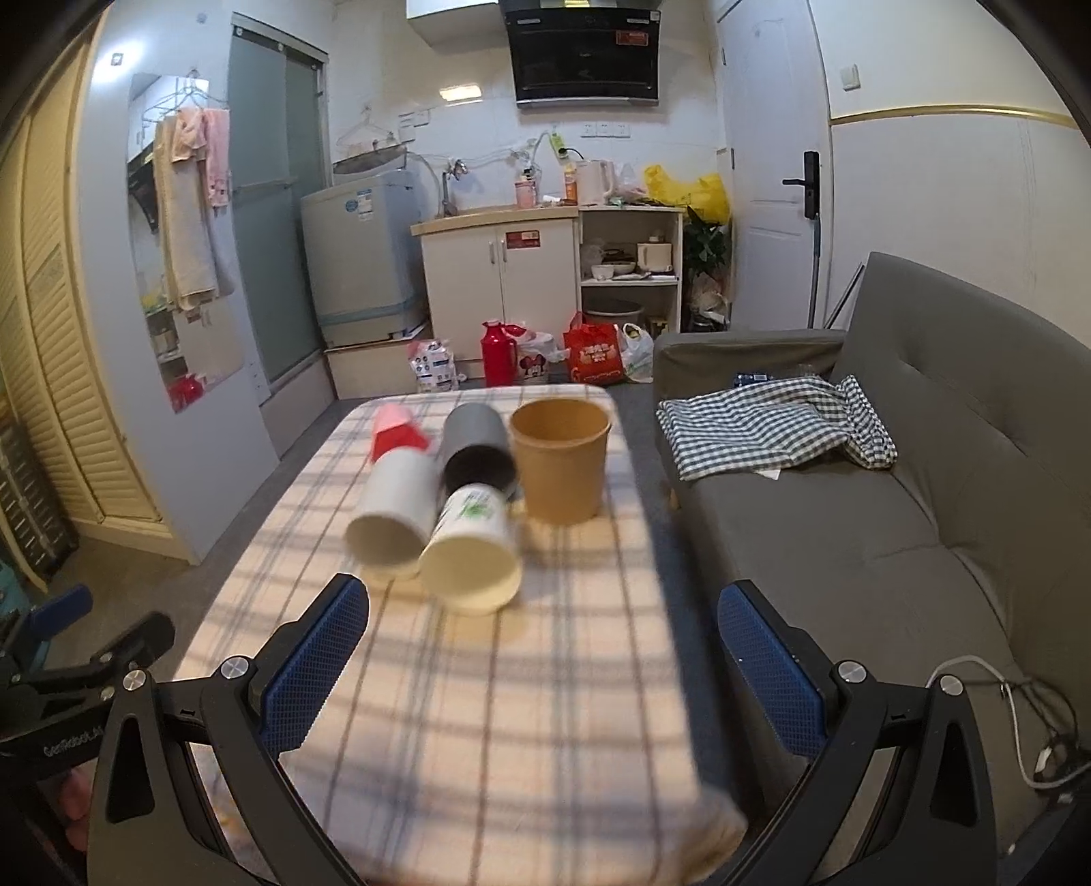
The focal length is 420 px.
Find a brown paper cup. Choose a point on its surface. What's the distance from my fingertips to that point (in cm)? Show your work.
Where the fingertips would meet: at (550, 573), depth: about 12.9 cm
Brown paper cup: at (547, 426), depth: about 38.7 cm
Ahead = object depth - fingertip depth = 38.7 - 12.9 = 25.8 cm
Right of the fingertips: about -0.1 cm
Down from the fingertips: about -6.5 cm
Straight-line distance = sqrt(ahead^2 + right^2 + down^2) = sqrt(25.8^2 + (-0.1)^2 + (-6.5)^2) = 26.6 cm
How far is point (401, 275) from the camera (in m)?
1.717
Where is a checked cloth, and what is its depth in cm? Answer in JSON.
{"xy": [782, 422], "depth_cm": 78.5}
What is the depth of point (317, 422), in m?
1.800
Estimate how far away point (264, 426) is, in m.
1.400
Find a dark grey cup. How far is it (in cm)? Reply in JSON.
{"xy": [475, 453], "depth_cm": 36.6}
